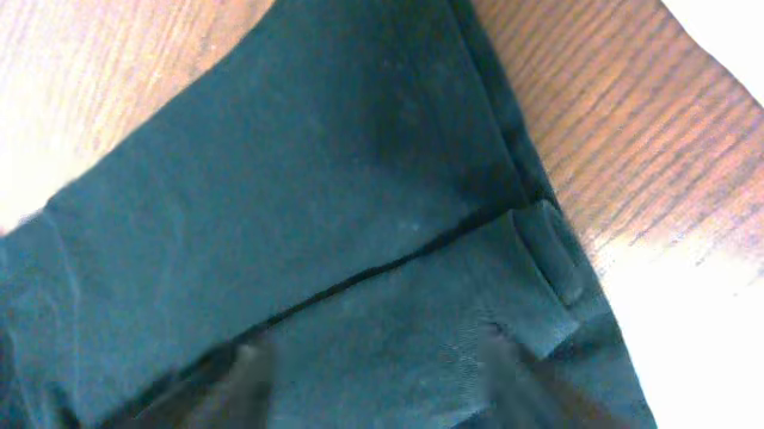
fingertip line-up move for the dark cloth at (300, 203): left 37 mm / up 1 mm
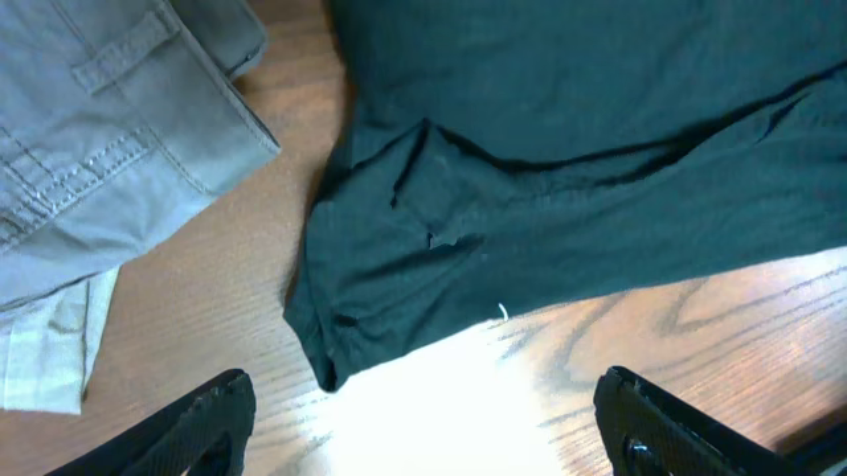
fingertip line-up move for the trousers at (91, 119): left 134 mm / up 40 mm
